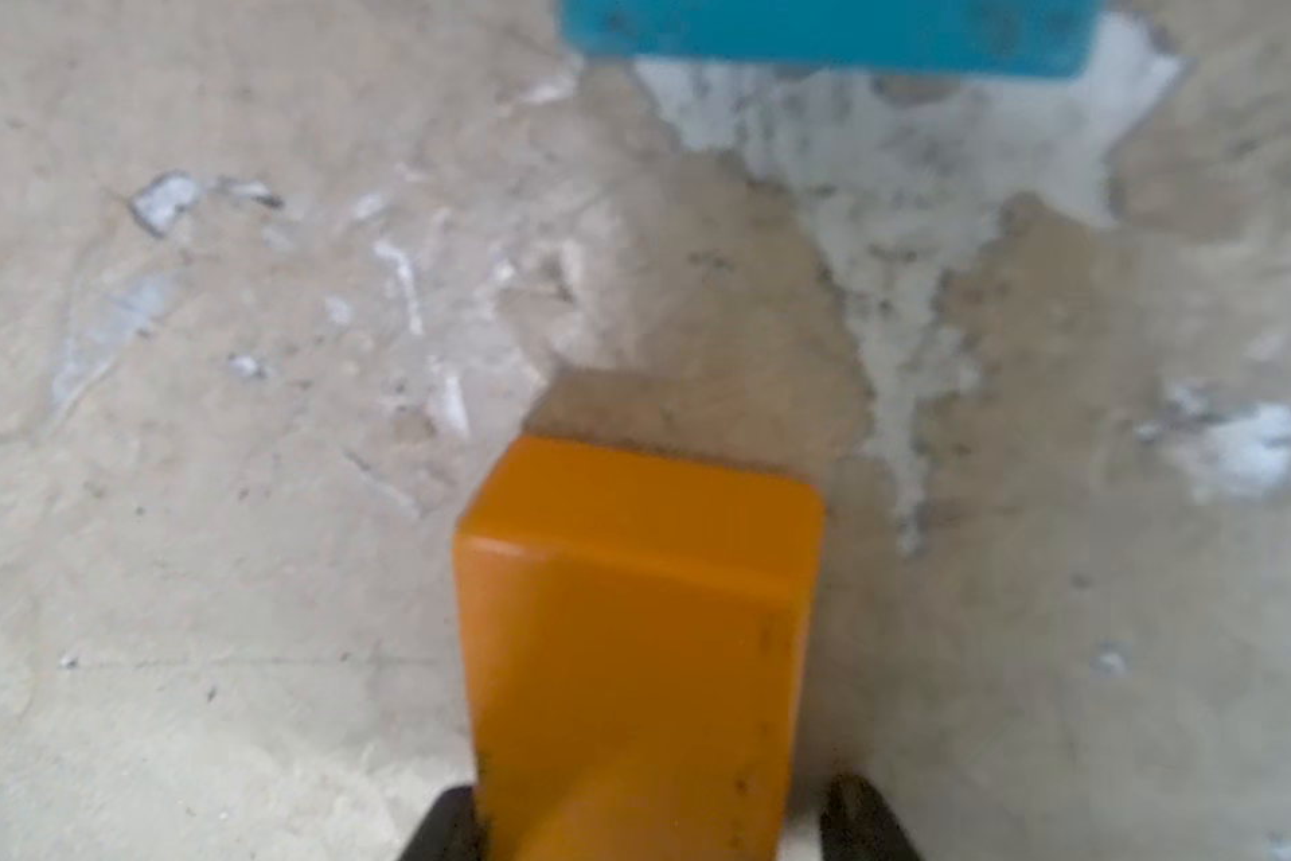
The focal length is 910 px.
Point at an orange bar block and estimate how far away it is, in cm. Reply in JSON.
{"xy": [636, 572], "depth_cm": 7.1}
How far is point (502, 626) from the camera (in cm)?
7.5
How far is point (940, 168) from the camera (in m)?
0.066
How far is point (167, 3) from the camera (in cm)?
7.3
